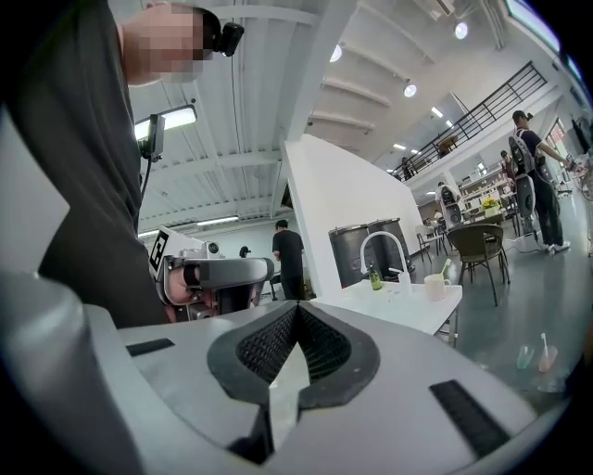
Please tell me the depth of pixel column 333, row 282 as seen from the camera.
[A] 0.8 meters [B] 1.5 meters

[B]

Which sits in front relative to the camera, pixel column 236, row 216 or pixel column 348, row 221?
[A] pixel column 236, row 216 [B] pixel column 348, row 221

[B]

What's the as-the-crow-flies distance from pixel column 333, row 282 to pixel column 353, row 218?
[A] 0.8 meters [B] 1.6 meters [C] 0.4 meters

[B]

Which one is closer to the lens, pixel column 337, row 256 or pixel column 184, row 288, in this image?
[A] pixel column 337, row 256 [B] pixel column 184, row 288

[B]

